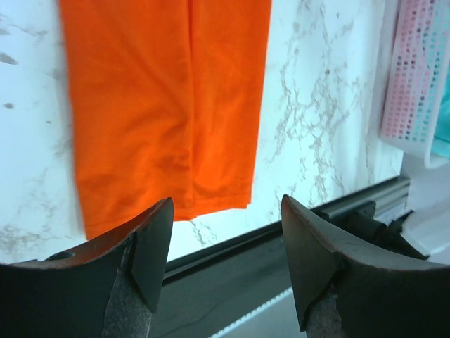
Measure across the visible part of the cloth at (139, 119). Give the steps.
Real size: about 20.6 cm
Endpoints: (73, 119), (259, 119)
Size in the image = 259 - 73 = 186 px
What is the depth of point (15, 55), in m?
0.203
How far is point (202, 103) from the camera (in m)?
0.291
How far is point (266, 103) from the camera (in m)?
0.365
